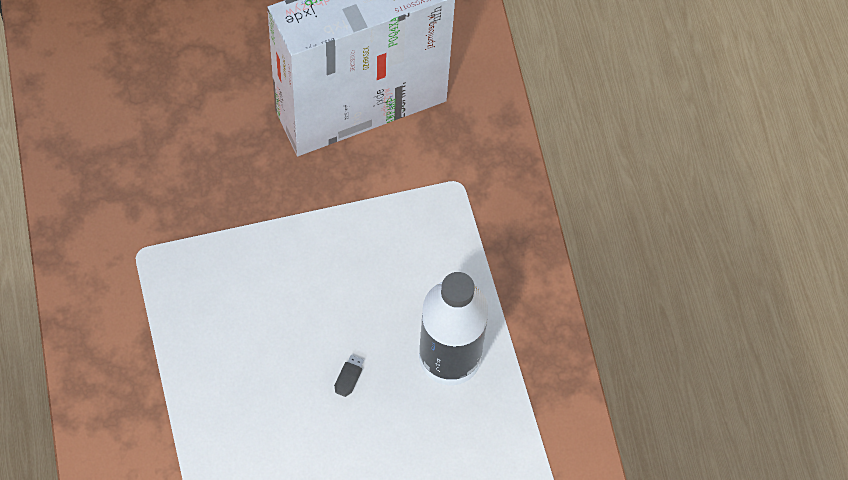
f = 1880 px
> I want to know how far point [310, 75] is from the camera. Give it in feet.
6.0 ft
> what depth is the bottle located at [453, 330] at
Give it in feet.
5.7 ft
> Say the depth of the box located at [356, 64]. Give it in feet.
6.0 ft
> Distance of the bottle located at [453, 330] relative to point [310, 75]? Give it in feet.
1.0 ft
